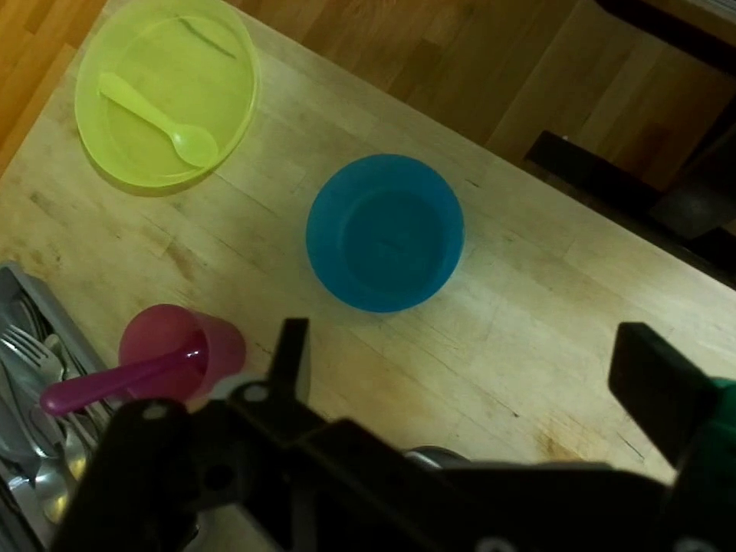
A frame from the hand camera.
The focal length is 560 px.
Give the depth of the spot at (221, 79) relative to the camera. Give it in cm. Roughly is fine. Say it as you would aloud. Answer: Fifty-one centimetres
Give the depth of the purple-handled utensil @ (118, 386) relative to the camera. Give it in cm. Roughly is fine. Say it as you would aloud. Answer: Forty centimetres
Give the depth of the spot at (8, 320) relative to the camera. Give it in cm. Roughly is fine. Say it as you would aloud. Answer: Fifty-two centimetres
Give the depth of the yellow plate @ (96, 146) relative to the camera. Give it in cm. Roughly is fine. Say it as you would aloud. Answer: Fifty-two centimetres
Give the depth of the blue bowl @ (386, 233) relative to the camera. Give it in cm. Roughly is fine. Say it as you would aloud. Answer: Forty-six centimetres
